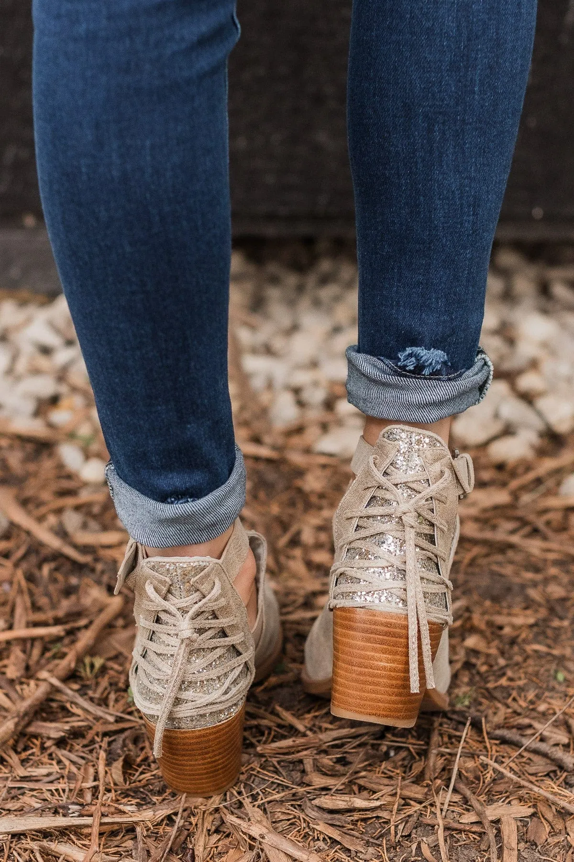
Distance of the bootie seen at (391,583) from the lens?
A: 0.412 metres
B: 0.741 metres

B

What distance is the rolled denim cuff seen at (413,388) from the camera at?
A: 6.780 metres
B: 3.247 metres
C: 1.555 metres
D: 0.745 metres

D

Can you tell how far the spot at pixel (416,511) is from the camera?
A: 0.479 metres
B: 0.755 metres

B

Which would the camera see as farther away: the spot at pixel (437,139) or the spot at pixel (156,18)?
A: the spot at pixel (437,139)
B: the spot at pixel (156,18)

A

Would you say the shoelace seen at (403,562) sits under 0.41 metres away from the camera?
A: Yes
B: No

B

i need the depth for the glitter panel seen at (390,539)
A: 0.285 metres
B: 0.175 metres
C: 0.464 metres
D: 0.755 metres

D

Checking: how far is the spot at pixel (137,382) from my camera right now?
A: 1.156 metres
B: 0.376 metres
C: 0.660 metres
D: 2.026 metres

C

